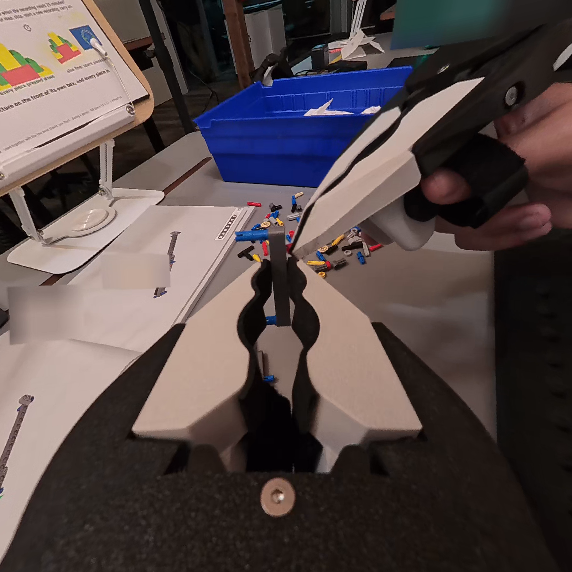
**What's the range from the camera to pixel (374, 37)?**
about 51.3 inches

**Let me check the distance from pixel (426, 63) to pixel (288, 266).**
about 5.6 inches

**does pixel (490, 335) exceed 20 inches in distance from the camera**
no

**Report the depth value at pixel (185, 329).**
about 3.6 inches

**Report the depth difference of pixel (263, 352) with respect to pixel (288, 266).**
about 4.6 inches

